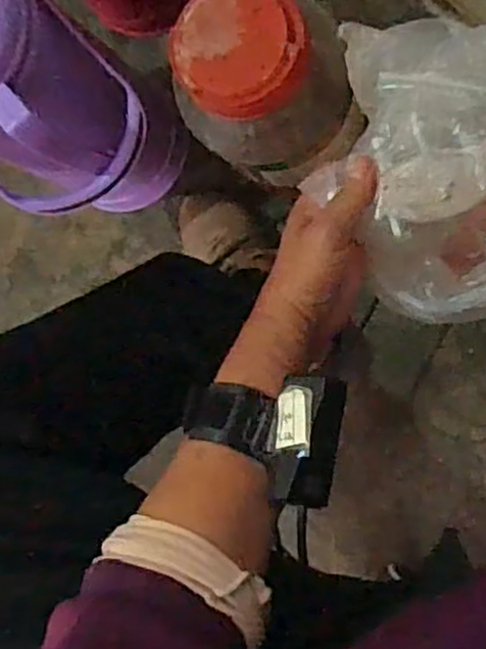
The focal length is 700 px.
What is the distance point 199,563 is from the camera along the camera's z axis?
1.157 ft

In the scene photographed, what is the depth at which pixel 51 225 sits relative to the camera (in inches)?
35.78

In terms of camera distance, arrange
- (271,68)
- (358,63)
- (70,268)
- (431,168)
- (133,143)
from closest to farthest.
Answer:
(431,168), (358,63), (271,68), (133,143), (70,268)

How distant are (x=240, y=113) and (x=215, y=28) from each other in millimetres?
70

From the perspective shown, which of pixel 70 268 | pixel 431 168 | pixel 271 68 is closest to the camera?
pixel 431 168

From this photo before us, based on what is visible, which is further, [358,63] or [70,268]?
[70,268]

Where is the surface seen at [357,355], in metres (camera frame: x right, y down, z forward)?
(0.128, 0.033, 0.749)

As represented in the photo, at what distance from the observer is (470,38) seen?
0.412 meters

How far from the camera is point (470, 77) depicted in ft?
1.361

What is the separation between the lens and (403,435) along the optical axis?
73.5 centimetres

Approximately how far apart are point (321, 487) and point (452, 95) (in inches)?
9.64

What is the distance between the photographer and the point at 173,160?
2.754 ft

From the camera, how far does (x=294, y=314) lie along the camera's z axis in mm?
419

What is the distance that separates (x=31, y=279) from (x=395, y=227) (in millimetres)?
583

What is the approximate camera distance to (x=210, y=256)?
76.2 centimetres

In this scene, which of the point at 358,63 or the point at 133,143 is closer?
the point at 358,63

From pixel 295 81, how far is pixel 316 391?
1.074 ft

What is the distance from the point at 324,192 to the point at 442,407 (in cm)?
37.2

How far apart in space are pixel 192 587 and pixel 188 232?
0.520m

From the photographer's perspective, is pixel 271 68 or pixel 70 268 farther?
pixel 70 268

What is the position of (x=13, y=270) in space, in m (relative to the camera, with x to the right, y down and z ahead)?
(-0.268, -0.065, 0.916)

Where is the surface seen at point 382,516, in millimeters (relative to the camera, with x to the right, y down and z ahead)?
(150, 203, 723)

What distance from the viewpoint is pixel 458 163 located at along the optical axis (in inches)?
16.28
